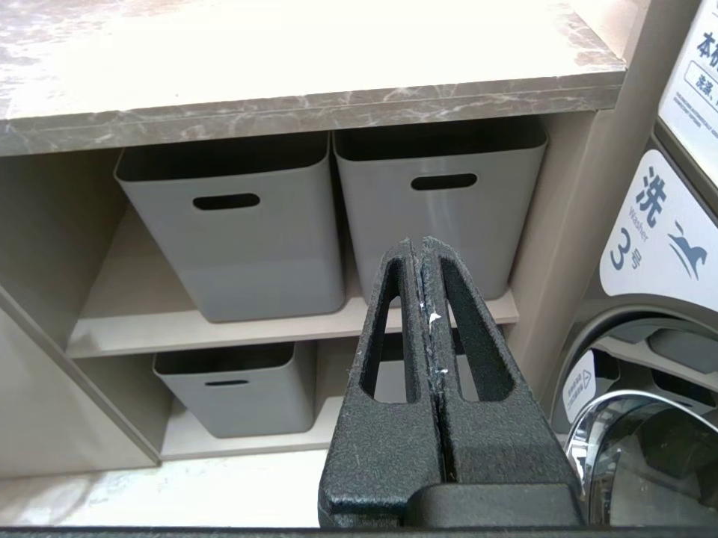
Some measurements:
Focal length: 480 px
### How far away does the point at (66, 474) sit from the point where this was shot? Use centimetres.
~108.0 centimetres

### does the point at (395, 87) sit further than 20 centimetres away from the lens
yes

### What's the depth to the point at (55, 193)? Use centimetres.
~77.3 centimetres

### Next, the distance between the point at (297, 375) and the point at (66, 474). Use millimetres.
~615 millimetres

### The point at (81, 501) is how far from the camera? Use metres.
~1.041 metres

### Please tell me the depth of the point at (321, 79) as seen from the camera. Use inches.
~16.9 inches

